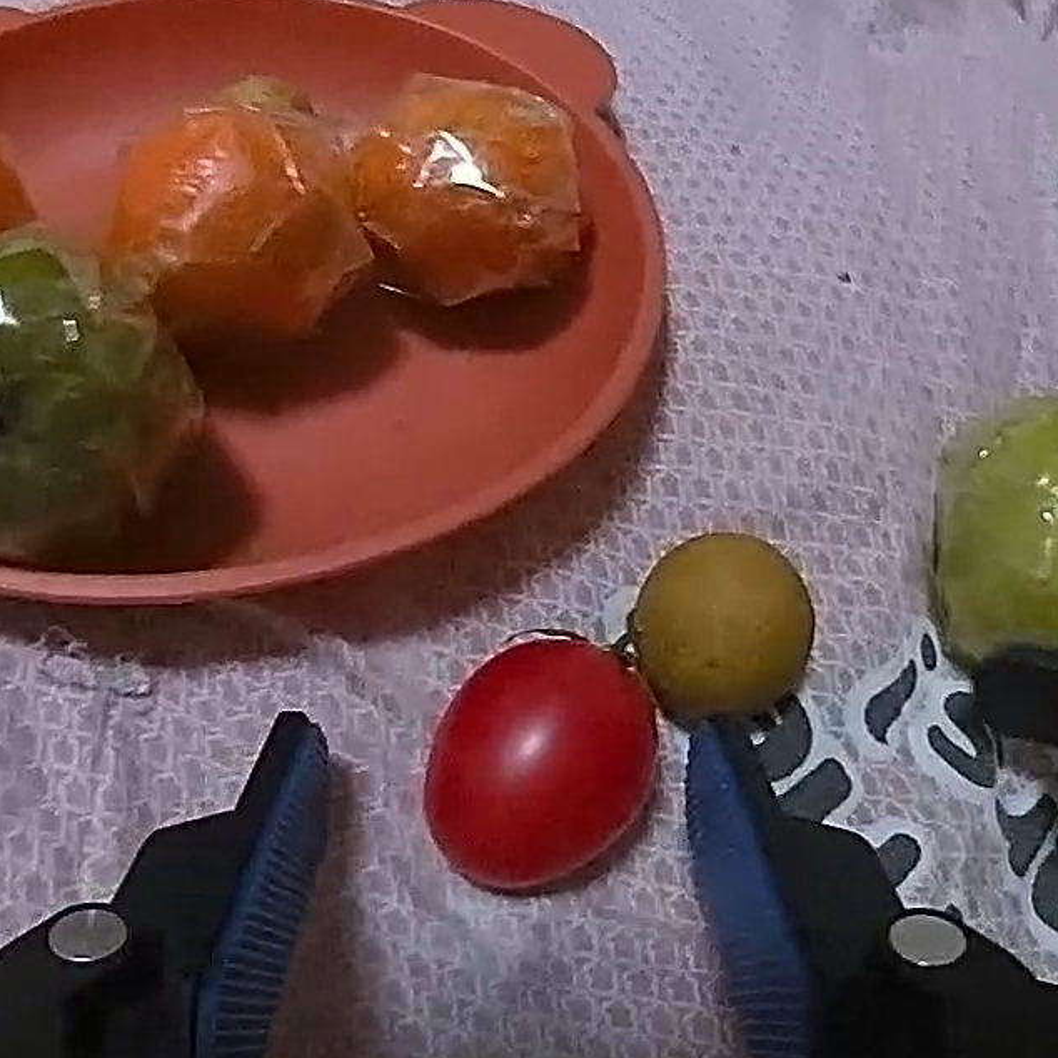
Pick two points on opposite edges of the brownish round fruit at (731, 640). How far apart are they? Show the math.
True size ≈ 2.6 cm
Endpoints: (668, 551), (777, 705)
Size in the image = sqrt((777 - 668)^2 + (705 - 551)^2) = 189 px
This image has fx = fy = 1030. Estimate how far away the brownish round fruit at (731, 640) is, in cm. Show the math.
Distance from the camera = focal length * true size / size in the image = 1030 * 2.6 / 189 = 14.2 cm
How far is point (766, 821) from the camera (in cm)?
9.9
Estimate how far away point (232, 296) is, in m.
0.144
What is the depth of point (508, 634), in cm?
14.5
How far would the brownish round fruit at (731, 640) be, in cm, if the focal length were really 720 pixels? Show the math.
Distance from the camera = focal length * true size / size in the image = 720 * 2.6 / 189 = 9.9 cm
